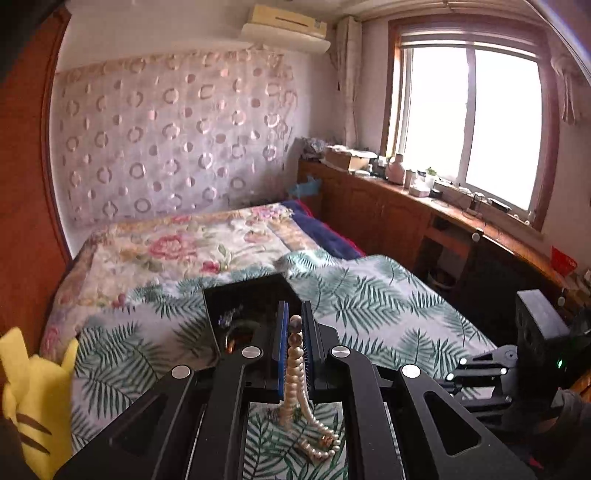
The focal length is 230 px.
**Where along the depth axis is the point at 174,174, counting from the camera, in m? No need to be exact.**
1.7 m.

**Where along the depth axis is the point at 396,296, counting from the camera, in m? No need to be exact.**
0.4 m.

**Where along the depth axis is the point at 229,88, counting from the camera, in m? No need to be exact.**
1.6 m.

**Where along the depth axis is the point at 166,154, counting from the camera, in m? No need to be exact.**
1.6 m.

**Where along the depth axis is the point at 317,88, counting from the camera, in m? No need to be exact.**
1.9 m.

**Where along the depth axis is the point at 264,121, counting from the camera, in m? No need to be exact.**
1.9 m.

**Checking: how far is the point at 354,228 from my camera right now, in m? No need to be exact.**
1.8 m.

